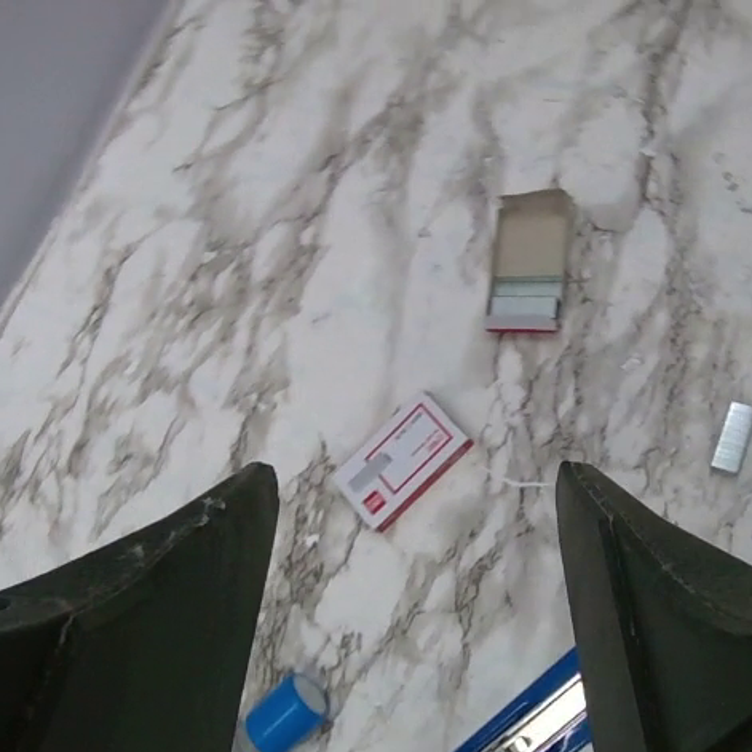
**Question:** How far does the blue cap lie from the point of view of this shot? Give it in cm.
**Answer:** I'd estimate 32.4 centimeters.

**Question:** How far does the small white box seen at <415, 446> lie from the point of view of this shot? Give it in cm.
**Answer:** I'd estimate 35.8 centimeters.

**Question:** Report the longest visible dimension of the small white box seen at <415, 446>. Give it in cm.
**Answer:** It measures roughly 6.6 centimeters.

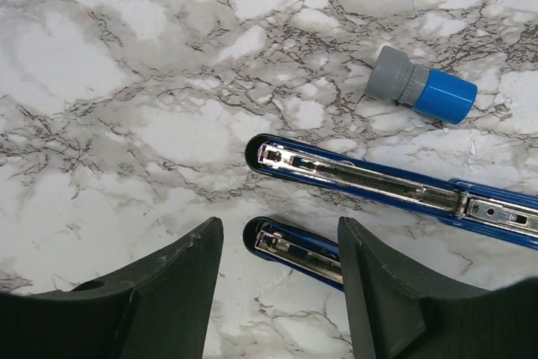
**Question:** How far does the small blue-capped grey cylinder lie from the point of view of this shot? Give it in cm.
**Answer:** I'd estimate 19.7 centimeters.

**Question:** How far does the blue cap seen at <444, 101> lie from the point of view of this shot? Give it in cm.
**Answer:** I'd estimate 19.8 centimeters.

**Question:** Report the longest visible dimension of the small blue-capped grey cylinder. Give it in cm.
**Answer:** It measures roughly 6.3 centimeters.

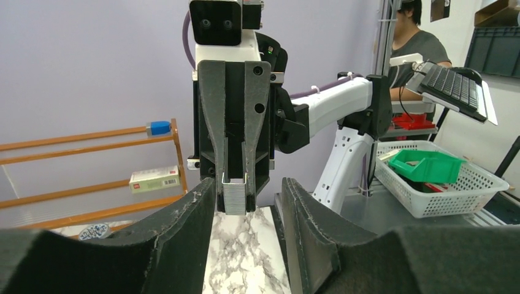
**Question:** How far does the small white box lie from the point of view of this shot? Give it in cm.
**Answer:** I'd estimate 62.7 centimeters.

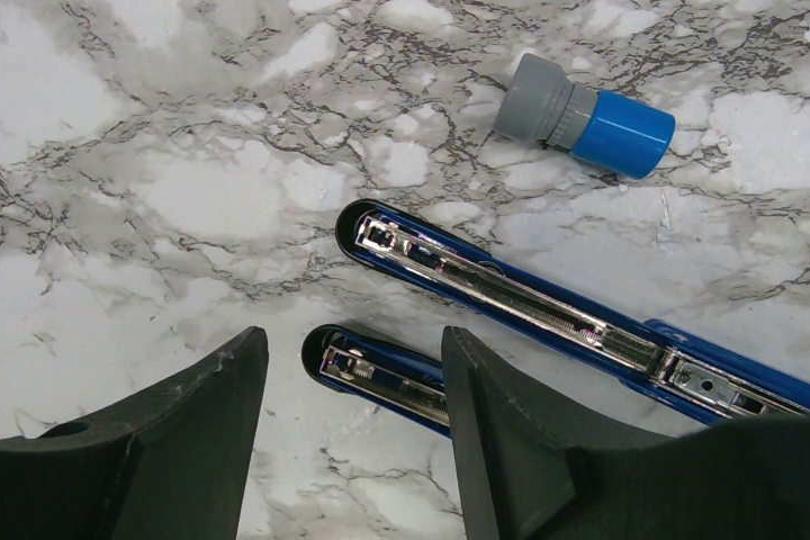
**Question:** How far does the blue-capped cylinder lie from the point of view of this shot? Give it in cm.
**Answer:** I'd estimate 18.5 centimeters.

